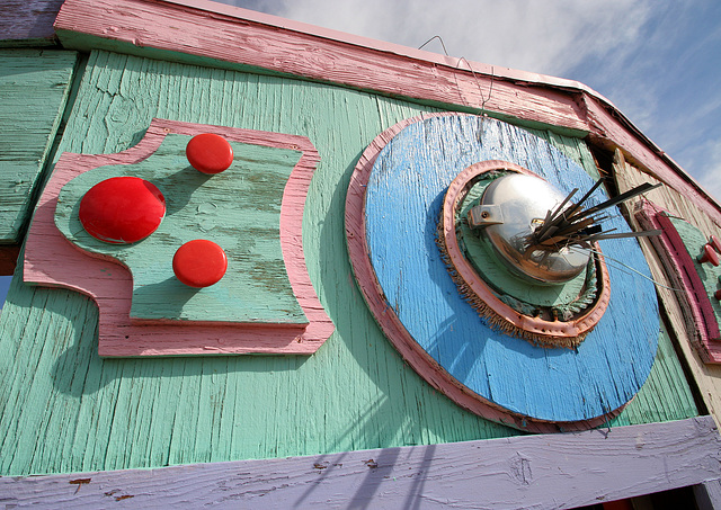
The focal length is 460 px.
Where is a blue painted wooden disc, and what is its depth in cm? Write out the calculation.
Pixel: (460, 322)
Opposite edges: (385, 146), (617, 408)
Span in pixels = sqrt((617 - 385)^2 + (408 - 146)^2) = 350 px
Physical span: about 65.2 cm
Distance from the camera = focal length * physical span / span in pixels = 460 * 65.2 / 350 = 85.7 cm
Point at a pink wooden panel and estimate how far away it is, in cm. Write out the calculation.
Pixel: (117, 279)
Opposite edges: (27, 245), (309, 277)
Span in pixels = sqrt((309 - 27)^2 + (277 - 245)^2) = 284 px
Physical span: about 42.3 cm
Distance from the camera = focal length * physical span / span in pixels = 460 * 42.3 / 284 = 68.5 cm
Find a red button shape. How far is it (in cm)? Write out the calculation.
Pixel: (122, 209)
Opposite edges: (79, 215), (165, 204)
Span in pixels = sqrt((165 - 79)^2 + (215 - 204)^2) = 87 px
Physical span: about 12.8 cm
Distance from the camera = focal length * physical span / span in pixels = 460 * 12.8 / 87 = 67.7 cm
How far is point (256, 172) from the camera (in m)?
0.818
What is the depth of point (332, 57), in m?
1.021
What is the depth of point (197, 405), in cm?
65.9
